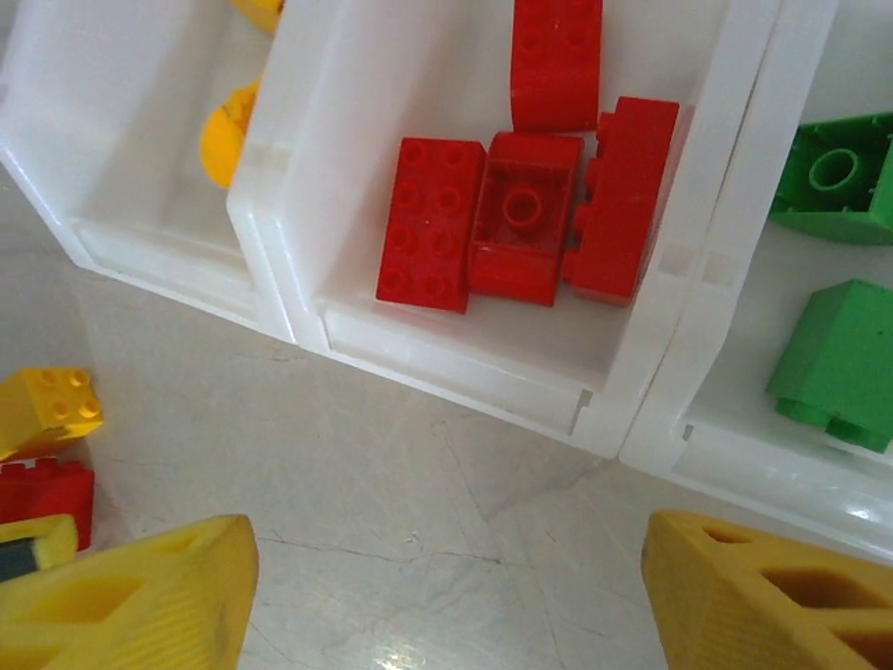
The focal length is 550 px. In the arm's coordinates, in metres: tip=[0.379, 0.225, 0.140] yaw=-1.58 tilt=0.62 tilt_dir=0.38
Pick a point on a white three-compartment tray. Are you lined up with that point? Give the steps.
White three-compartment tray: pixel (461, 370)
Spot straight below the gripper: (531, 459)
Error right in the picture: about -0.016 m
Error up in the picture: about 0.033 m
Picture right, in the arm's axes = (cos(yaw), sin(yaw)) = (cos(-1.58), sin(-1.58)) = (-0.009, -1.000)
Picture up, in the arm's axes = (-sin(yaw), cos(yaw)) = (1.000, -0.009)
Move = error right * picture right + error up * picture up = -0.016 * (-0.009, -1.000) + 0.033 * (1.000, -0.009) = (0.033, 0.016) m
New position = tip + move = (0.379, 0.225) + (0.033, 0.016) = (0.412, 0.241) m
Length of the move = sqrt(0.033^2 + 0.016^2) = 0.037 m
Lined up (within 0.02 m)? 0.037 >= 0.02, so no
